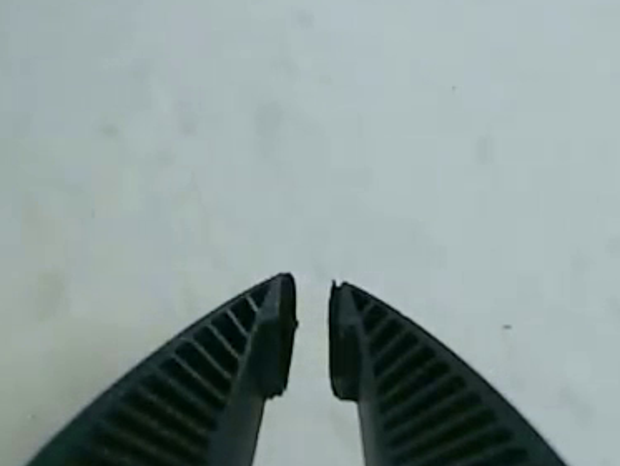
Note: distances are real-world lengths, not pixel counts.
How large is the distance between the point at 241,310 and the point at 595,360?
0.105 m

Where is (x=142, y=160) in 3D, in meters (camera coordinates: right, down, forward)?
(-0.046, -0.020, 0.209)

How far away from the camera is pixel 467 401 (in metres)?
0.102

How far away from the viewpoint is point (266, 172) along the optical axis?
0.682ft

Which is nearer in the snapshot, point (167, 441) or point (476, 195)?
point (167, 441)

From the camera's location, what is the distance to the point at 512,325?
189mm

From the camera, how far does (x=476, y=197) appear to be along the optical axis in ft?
0.672

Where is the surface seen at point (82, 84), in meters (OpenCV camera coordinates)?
(-0.066, -0.043, 0.222)

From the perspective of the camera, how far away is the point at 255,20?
0.779 feet

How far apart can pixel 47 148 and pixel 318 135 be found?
75 mm

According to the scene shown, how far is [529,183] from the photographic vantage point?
0.208 metres

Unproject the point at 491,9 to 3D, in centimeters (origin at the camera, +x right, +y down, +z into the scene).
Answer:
(6.0, -7.4, 24.3)

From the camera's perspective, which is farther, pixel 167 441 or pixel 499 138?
pixel 499 138

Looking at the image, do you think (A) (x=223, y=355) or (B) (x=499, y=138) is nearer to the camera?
(A) (x=223, y=355)

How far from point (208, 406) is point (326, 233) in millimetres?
101

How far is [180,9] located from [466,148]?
0.101 m

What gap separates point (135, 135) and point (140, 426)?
0.425 feet

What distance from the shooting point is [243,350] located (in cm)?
11.7

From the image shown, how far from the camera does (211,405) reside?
0.342ft

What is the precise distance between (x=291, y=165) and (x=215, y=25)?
2.28 inches

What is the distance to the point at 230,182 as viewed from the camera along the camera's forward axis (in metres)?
0.206
